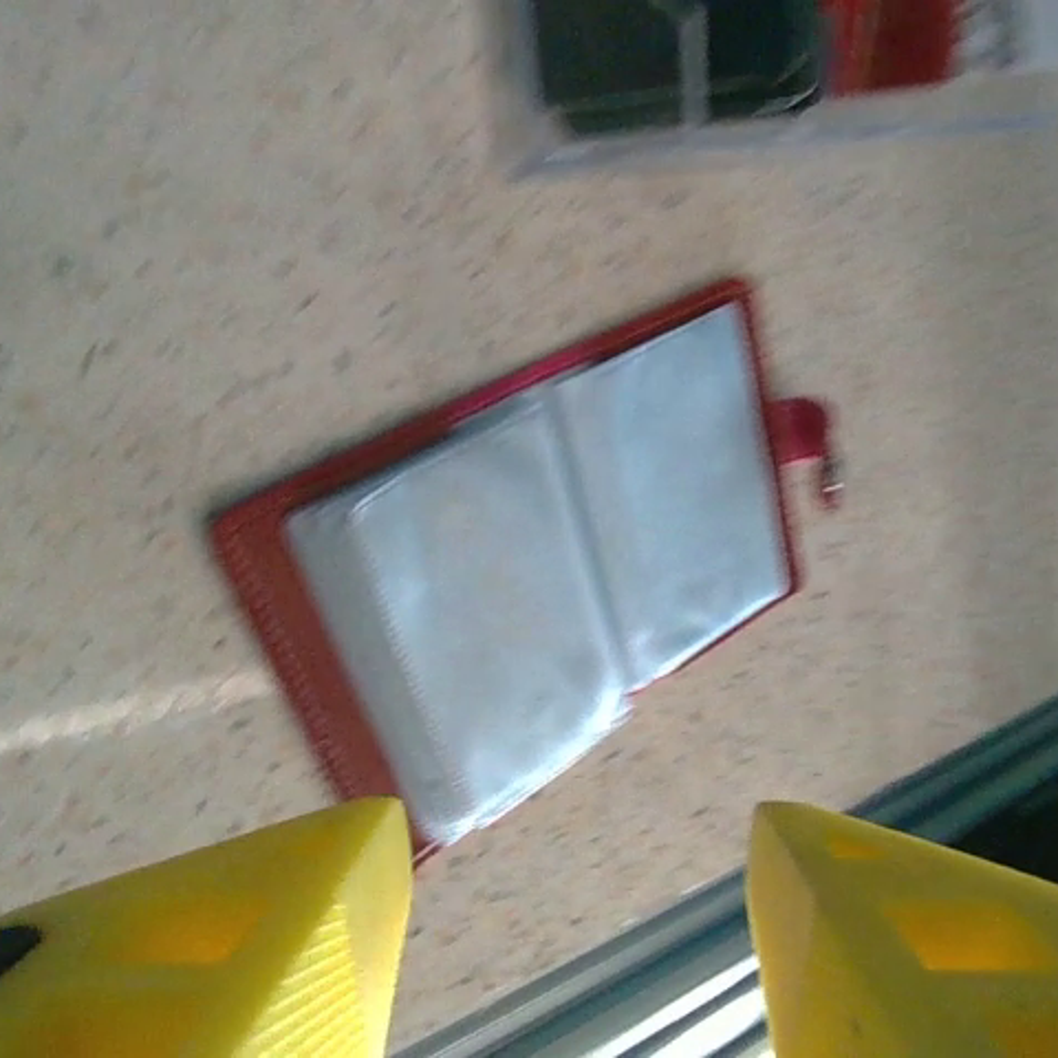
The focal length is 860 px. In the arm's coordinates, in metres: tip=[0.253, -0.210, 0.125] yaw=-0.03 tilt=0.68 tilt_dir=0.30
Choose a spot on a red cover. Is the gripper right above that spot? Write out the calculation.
Red cover: at (245, 534)
Spot straight below the gripper: (259, 579)
Gap right in the picture ≈ -0.001 m
Gap up in the picture ≈ 0.010 m
Picture right, in the arm's axes = (cos(yaw), sin(yaw)) = (cos(-0.03), sin(-0.03)) = (1.000, -0.030)
Picture up, in the arm's axes = (-sin(yaw), cos(yaw)) = (0.030, 1.000)
Move = gap right · picture right + gap up · picture up = -0.001 · (1.000, -0.030) + 0.010 · (0.030, 1.000) = (-0.001, 0.010) m
Target = tip + move = (0.253, -0.210) + (-0.001, 0.010) = (0.252, -0.200) m
Distance to move = √((-0.001)² + 0.010²) = 0.010 m
Lined up (within 0.02 m)? 0.010 < 0.02, so yes
